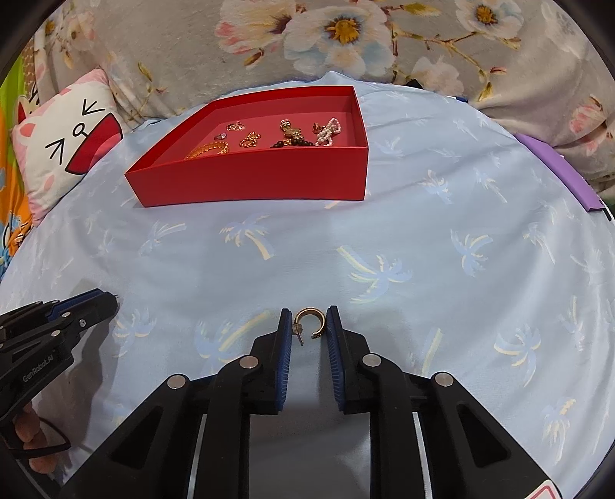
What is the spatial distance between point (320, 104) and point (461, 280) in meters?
0.33

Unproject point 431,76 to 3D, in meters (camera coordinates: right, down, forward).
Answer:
(0.261, -0.391, 0.347)

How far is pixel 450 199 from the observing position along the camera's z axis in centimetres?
18.7

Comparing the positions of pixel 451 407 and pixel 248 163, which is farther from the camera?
pixel 248 163

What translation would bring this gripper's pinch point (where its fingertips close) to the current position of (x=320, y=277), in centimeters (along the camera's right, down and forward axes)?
(0.6, -2.5, 1.8)

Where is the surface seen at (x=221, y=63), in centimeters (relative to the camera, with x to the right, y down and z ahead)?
(-19.4, -43.3, 37.0)

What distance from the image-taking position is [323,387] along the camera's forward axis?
0.10 m

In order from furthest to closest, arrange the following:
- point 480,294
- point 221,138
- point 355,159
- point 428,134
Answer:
point 221,138 → point 428,134 → point 355,159 → point 480,294

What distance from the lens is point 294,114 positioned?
337 mm

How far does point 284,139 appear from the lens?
0.28m

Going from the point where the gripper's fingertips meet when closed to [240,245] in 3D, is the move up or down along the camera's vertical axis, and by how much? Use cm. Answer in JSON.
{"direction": "up", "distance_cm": 4.5}

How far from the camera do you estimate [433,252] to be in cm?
15.2

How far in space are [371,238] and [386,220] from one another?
2.3 cm

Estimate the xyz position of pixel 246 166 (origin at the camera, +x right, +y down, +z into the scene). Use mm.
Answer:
(-49, -72, 174)

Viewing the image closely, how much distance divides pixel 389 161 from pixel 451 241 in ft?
0.39

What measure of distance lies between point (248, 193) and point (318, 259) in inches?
3.57

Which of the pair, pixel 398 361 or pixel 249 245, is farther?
pixel 249 245

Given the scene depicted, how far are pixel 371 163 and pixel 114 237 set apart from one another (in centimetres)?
28.9

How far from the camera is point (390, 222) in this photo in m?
0.17

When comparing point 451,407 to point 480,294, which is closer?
point 451,407

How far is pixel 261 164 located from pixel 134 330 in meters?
0.15

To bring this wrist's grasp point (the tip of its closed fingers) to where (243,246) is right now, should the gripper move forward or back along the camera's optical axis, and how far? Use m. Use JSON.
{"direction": "forward", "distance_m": 0.040}

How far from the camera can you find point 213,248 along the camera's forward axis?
0.17 metres

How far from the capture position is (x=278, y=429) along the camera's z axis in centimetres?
9.0

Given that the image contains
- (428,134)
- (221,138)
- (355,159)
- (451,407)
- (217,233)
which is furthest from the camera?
(221,138)

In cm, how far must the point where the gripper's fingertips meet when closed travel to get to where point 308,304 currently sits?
1.2

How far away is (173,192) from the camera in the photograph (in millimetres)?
200
